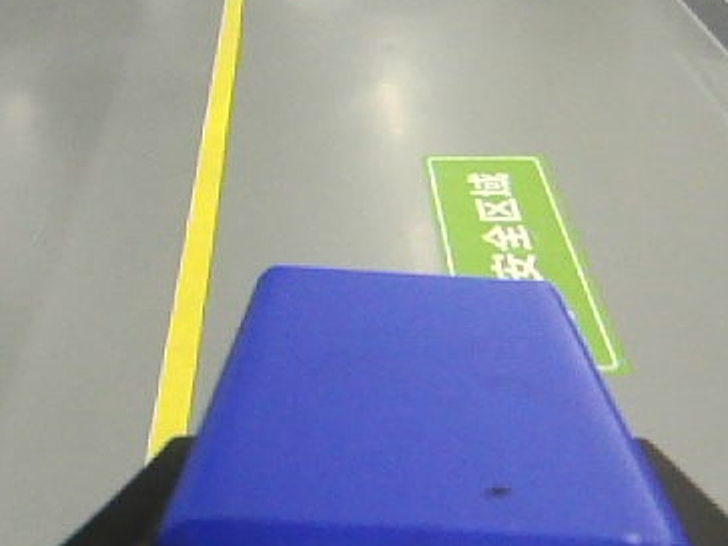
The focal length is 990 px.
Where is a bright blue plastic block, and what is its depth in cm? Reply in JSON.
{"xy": [406, 418], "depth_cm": 10.6}
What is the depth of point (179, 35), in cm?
277.1
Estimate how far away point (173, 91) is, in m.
2.484
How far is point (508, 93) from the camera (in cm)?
258.4
